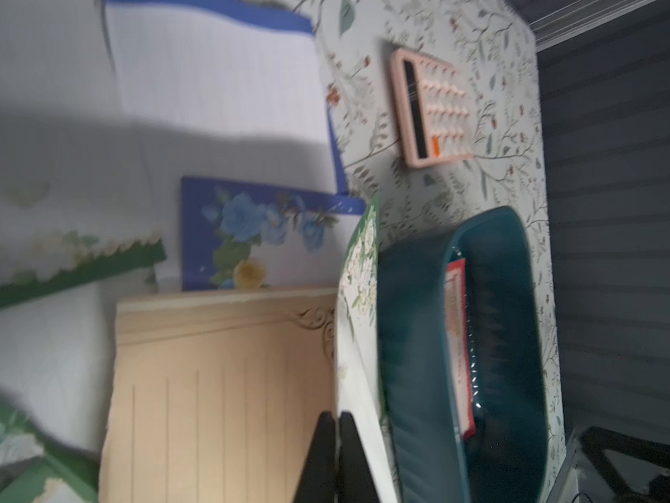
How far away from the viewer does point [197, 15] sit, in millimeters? 152 mm
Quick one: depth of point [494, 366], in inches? 12.5 in
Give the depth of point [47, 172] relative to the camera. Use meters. 0.115 m
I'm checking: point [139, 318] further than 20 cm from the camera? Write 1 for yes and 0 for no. 0
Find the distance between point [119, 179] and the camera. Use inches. 5.1 in
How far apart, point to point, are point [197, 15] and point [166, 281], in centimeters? 11.9 cm
